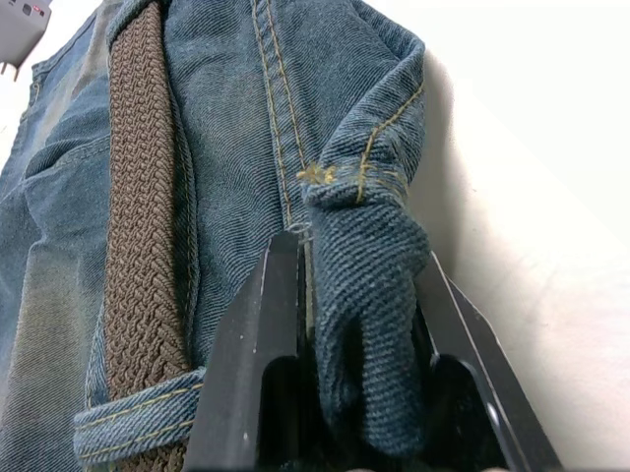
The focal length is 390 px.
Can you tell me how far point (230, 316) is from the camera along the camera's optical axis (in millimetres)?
65

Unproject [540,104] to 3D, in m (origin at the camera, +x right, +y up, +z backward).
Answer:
(0.056, 0.032, -0.094)

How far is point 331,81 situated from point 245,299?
0.072 metres

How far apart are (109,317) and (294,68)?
0.087 metres

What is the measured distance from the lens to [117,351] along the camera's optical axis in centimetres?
9.0

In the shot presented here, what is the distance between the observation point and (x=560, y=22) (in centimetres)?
9.9

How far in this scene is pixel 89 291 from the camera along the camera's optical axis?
14.2 centimetres

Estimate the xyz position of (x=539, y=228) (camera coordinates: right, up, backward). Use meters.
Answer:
(0.051, 0.001, -0.086)

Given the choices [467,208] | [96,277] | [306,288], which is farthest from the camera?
[96,277]

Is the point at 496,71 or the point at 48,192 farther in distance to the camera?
the point at 48,192

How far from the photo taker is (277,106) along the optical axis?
0.378 ft

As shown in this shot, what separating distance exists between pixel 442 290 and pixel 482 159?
0.154 feet

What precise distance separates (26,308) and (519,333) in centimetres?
16.7

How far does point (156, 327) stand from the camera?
0.089 meters

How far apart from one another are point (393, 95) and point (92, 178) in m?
0.138

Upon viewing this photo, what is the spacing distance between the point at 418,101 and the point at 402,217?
0.127 ft

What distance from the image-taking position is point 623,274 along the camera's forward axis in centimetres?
7.5

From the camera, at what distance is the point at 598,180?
83 mm

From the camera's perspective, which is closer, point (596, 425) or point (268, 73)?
point (596, 425)

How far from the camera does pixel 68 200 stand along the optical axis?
166 mm

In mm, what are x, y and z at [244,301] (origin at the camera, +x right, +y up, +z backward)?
(-12, -11, -66)

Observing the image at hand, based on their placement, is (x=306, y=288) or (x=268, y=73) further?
(x=268, y=73)

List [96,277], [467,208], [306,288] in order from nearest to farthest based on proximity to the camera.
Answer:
1. [306,288]
2. [467,208]
3. [96,277]
